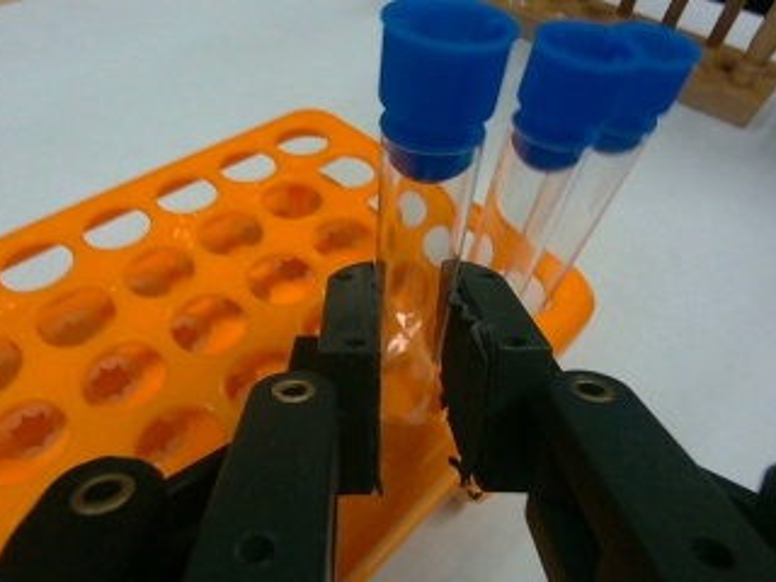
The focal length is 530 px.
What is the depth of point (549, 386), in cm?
7.3
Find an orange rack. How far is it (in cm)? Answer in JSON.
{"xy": [73, 345], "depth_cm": 12.3}
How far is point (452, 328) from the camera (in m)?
0.090
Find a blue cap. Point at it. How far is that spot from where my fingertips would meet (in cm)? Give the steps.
Where the fingertips would meet: pixel (406, 326), depth ≈ 11.4 cm
Blue cap: pixel (435, 115), depth ≈ 6.0 cm
Ahead = object depth − fingertip depth = 6.0 − 11.4 = -5.4 cm
Right of the fingertips ≈ -0.1 cm
Down from the fingertips ≈ -2.7 cm
Total distance = √(ahead² + right² + down²) = √((-5.4)² + (-0.1)² + (-2.7)²) = 6.0 cm
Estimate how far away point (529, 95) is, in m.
0.071
